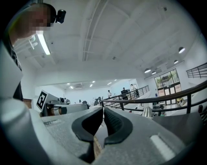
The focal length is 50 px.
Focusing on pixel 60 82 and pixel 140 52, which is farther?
pixel 140 52

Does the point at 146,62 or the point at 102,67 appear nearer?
the point at 102,67

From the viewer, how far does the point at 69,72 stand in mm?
2241

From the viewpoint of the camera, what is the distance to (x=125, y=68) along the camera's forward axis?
3.885 m

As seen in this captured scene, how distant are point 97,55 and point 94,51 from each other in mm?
351

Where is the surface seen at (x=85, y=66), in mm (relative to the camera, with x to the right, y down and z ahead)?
(-1059, -955, 2631)

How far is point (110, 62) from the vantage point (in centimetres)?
336.1

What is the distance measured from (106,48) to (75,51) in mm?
1641

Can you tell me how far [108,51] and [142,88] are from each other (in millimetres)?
5461

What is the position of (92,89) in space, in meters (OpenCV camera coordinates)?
(-1.474, 0.856, 6.066)

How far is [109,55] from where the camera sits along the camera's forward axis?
2961mm

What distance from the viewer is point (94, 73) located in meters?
2.761

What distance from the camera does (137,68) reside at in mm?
4806

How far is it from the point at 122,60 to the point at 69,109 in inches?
173.16

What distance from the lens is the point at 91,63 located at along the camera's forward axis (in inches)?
109.87

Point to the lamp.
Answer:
(148, 111)

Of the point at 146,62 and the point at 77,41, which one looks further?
the point at 146,62

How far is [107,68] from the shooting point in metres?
3.163
